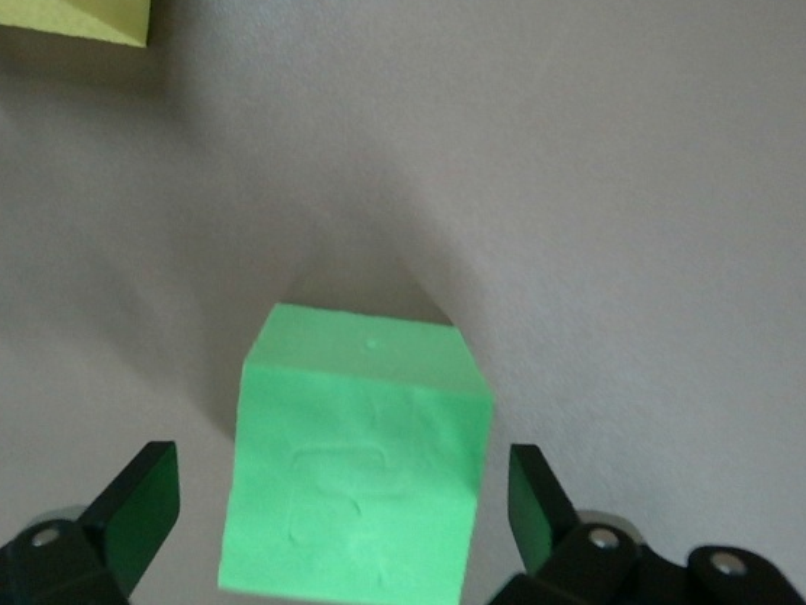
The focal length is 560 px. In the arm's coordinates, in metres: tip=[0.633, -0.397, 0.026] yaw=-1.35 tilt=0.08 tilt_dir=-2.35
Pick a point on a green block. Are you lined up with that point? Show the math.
Green block: pixel (366, 412)
Spot straight below the gripper: (343, 475)
Error right in the picture ≈ 0.006 m
Error up in the picture ≈ 0.031 m
Picture right, in the arm's axes = (cos(yaw), sin(yaw)) = (cos(-1.35), sin(-1.35)) = (0.219, -0.976)
Picture up, in the arm's axes = (-sin(yaw), cos(yaw)) = (0.976, 0.219)
Move = error right × picture right + error up × picture up = 0.006 × (0.219, -0.976) + 0.031 × (0.976, 0.219) = (0.032, 0.001) m
Goal = tip + move = (0.633, -0.397) + (0.032, 0.001) = (0.665, -0.396) m
Length of the move = √(0.032² + 0.001²) = 0.032 m
Lined up (within 0.02 m)? 0.032 ≥ 0.02, so no
